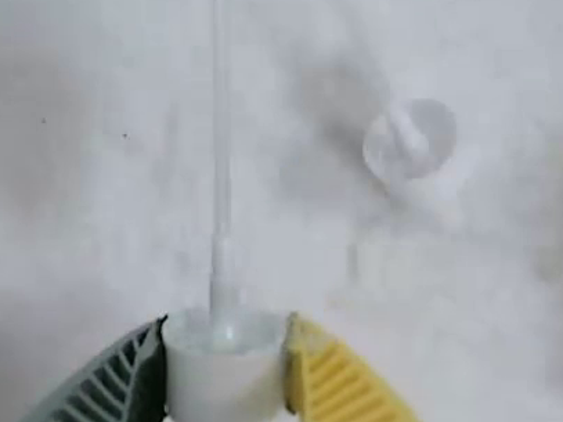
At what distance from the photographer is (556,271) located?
205 millimetres

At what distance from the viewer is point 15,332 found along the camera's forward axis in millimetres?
198

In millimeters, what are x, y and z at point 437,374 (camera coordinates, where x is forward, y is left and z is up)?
(215, -53, -56)

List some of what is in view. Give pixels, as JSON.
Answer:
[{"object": "small clear cap", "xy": [410, 143]}]

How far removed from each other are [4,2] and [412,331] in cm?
15.7

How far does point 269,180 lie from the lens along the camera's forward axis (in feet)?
0.615

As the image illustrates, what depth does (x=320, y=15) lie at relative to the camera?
173 millimetres

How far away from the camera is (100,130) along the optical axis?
0.587 feet

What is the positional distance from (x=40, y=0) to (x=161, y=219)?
6.9 cm

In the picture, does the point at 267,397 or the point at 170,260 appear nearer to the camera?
the point at 267,397

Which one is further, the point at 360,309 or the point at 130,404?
the point at 360,309

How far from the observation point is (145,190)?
186mm

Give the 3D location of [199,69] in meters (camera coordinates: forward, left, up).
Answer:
(0.175, 0.023, 0.039)

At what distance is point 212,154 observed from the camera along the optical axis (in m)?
0.183

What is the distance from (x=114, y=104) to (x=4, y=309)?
77 mm

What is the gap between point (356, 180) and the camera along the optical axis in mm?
190

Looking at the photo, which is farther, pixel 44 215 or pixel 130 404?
pixel 44 215

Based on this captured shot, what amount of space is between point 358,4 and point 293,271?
80 mm
